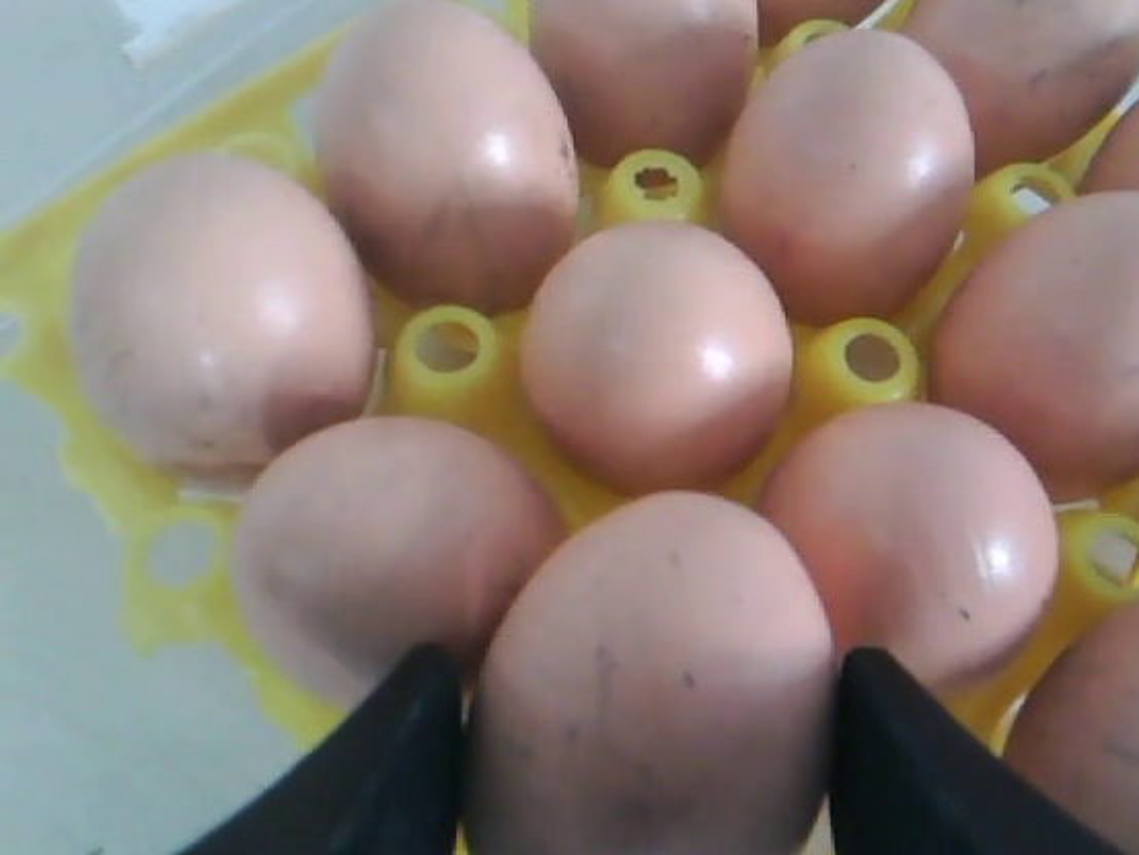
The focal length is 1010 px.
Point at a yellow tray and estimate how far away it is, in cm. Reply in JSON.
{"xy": [144, 555], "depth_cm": 14.8}
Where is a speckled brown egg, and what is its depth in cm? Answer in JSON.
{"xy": [650, 740], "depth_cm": 9.8}
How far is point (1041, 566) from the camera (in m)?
0.131
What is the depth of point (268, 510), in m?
0.127
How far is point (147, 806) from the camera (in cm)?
16.7
